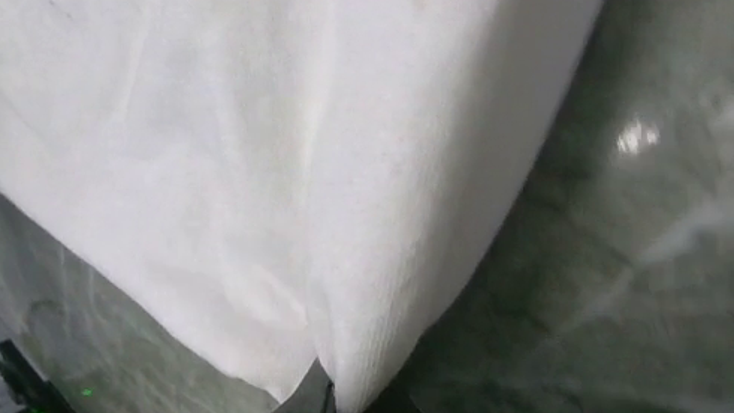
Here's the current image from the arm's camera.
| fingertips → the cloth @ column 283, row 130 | 6 cm |
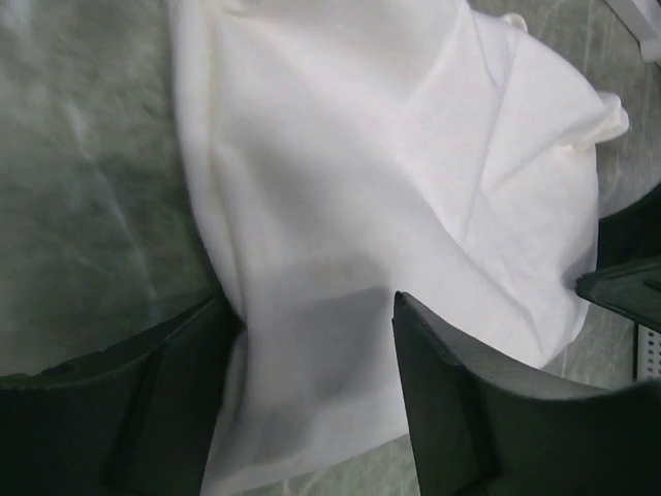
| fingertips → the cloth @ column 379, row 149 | 7 cm |
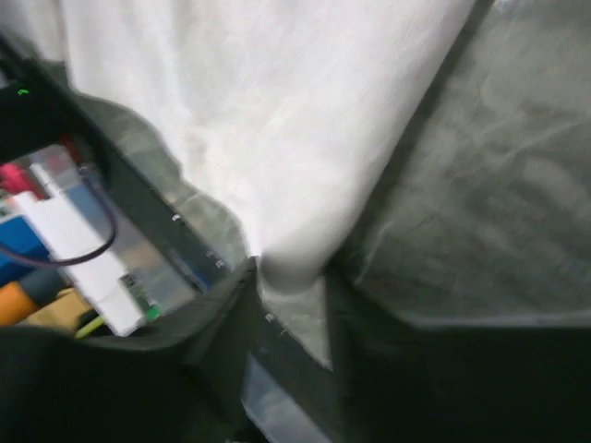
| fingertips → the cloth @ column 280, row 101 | 7 cm |
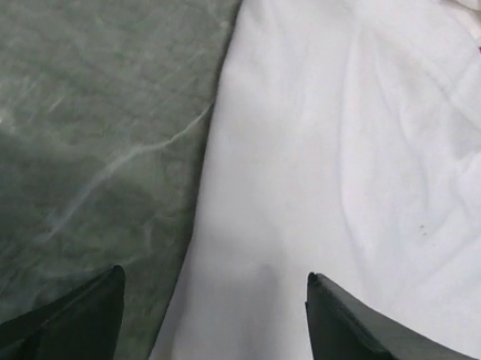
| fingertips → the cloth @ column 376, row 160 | 12 cm |
